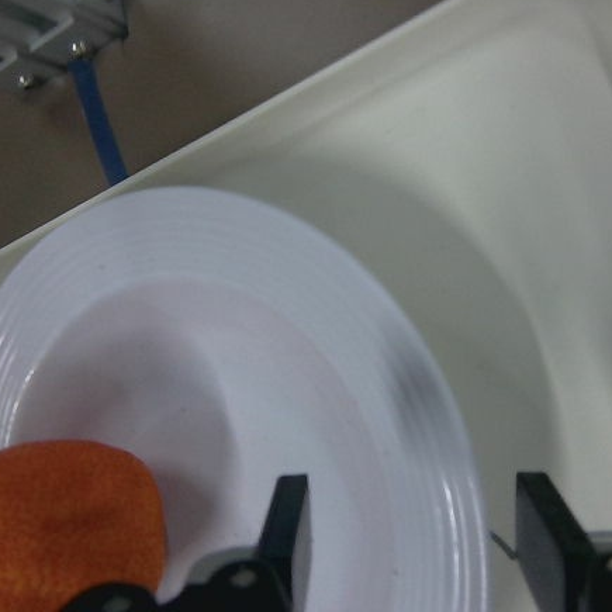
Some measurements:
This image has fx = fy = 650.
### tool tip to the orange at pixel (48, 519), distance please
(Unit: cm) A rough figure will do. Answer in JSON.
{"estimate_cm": 12}

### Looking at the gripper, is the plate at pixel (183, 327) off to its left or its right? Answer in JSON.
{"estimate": "left"}

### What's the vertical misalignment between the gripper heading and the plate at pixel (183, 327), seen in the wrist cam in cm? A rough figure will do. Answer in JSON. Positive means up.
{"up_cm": 3}

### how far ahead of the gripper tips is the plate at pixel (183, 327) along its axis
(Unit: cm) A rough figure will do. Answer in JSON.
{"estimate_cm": 9}

